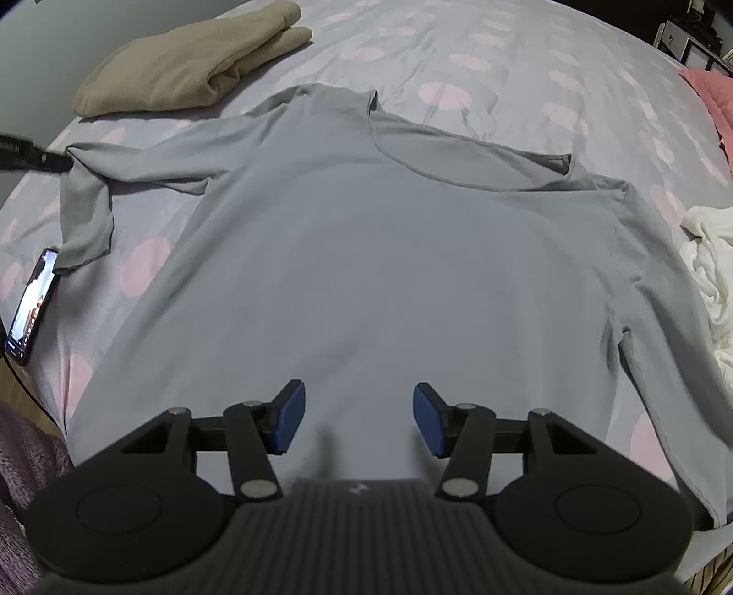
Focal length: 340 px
**Question:** Depth of the bent sleeve @ column 87, row 206 from the viewer? A rough figure will do. Reply in plain English.
**Answer:** About 31 centimeters from the camera.

**Question:** How far is the spread grey shirt @ column 366, row 256 from where the picture was taken? A rough figure will do. Reply in plain English.
**Answer:** 27 centimeters, roughly.

**Question:** Answer this for the image: the point at column 311, row 559 closer to the camera than the point at column 413, row 449?
**Answer:** yes

**Question:** 10 centimeters — is the point at column 612, row 170 closer than that to the camera?
**Answer:** no

